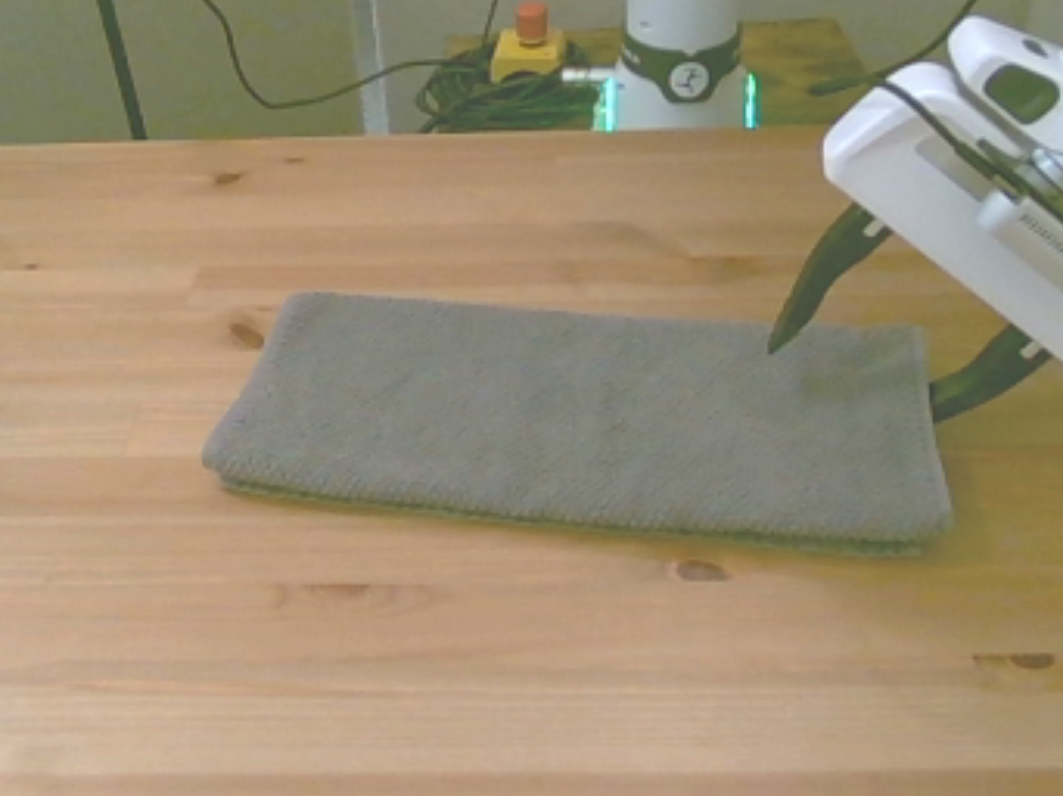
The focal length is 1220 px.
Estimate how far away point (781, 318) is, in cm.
66.5
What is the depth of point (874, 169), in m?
0.60
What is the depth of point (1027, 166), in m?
0.59
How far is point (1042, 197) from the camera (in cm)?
58.2
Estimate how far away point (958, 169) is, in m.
0.60
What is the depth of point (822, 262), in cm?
64.4
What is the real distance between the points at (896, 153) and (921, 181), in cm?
1.9
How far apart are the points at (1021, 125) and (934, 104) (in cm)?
4.0
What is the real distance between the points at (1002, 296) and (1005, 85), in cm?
11.7
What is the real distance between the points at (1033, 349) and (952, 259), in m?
0.07
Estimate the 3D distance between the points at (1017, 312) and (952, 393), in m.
0.06
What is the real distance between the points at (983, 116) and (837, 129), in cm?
7.0
